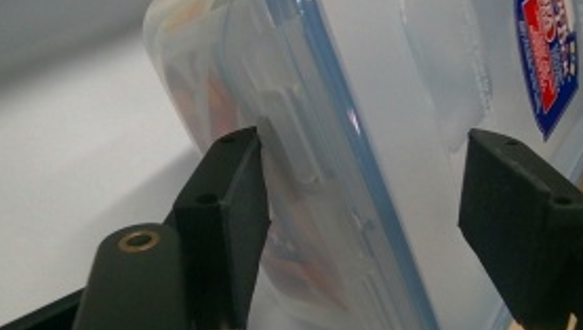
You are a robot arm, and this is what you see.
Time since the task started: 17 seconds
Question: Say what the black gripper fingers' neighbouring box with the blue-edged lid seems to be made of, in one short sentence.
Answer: It seems to be made of clear plastic.

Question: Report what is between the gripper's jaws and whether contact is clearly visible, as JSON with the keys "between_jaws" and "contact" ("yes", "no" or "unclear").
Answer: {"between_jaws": "part of a translucent container", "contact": "unclear"}

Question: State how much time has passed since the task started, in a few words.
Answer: 17 seconds

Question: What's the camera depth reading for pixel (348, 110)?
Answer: approximately 8.7 cm

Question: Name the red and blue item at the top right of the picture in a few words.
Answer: A label or sticker

